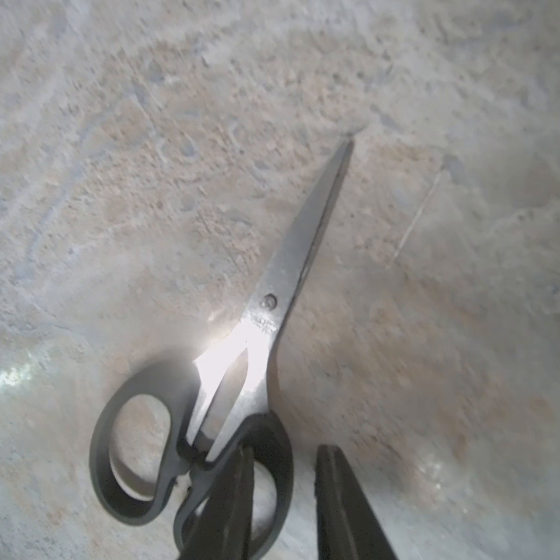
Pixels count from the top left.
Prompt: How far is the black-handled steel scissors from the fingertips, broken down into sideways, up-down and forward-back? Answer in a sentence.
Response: To touch the black-handled steel scissors, the robot must shift its gripper 0.028 m to the left, 0.015 m up and 0.008 m forward.

